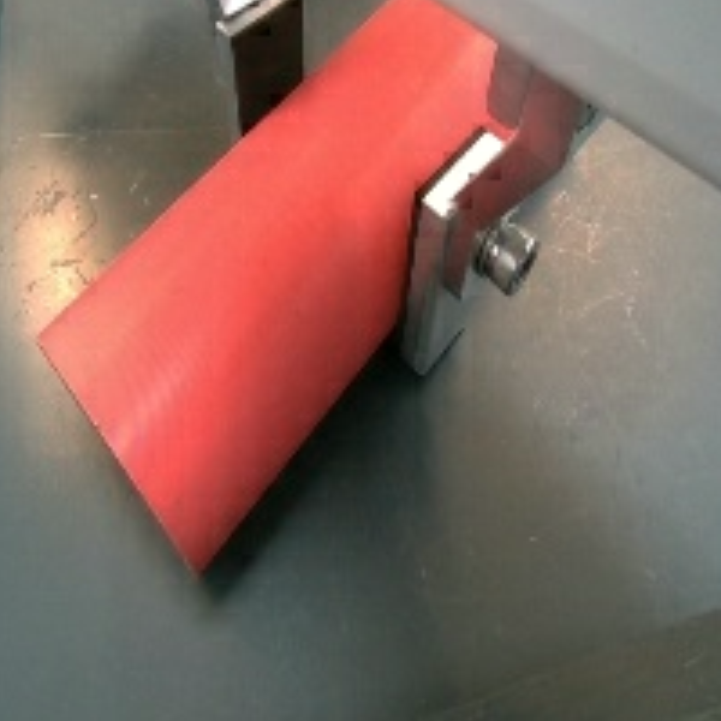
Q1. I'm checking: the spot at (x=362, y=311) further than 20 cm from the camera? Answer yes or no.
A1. no

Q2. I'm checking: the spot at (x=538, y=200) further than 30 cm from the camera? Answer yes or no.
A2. no

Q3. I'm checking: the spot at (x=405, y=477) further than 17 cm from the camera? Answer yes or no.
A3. no

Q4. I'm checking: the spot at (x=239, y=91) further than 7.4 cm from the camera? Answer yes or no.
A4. yes

